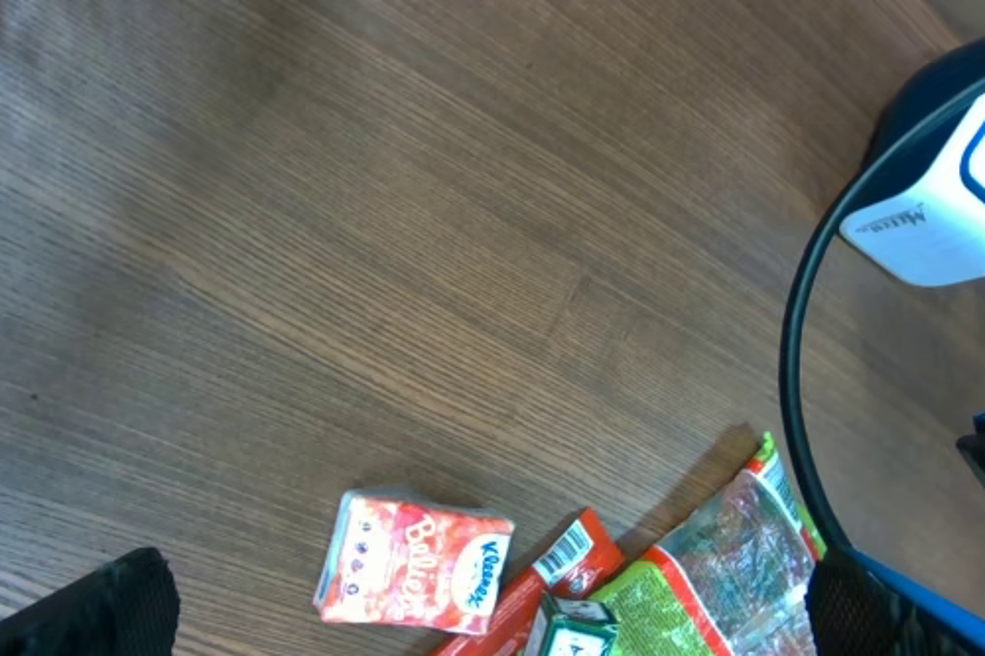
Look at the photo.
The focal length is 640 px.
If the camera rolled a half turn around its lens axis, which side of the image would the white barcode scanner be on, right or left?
Left
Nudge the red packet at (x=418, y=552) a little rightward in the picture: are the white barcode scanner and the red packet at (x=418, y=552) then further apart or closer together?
Closer together
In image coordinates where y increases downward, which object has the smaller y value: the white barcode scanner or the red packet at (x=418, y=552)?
The white barcode scanner
